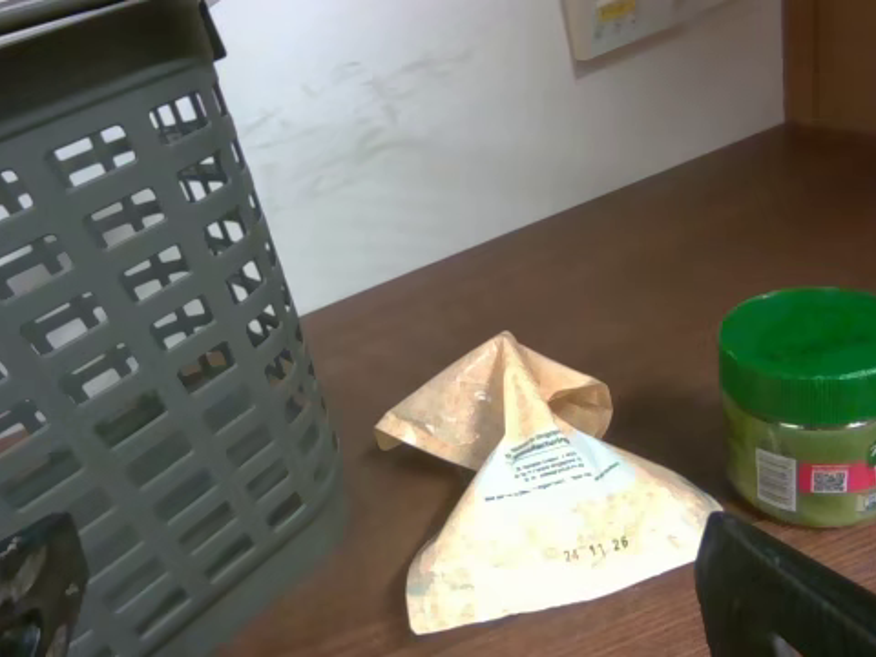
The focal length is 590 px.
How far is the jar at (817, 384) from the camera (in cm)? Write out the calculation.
Real span ≈ 10.2 cm
Endpoints: (817, 289), (817, 526)
Apparent span = 526 − 289 = 237 px
Depth = focal length × real span / apparent span = 590 × 10.2 / 237 = 25.4 cm
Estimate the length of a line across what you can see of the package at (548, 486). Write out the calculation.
Real span ≈ 13.0 cm
Endpoints: (519, 346), (572, 602)
Apparent span = √((572 − 519)² + (602 − 346)²) = 261 px
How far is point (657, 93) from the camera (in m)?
0.615
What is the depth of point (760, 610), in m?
0.077
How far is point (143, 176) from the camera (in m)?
0.215
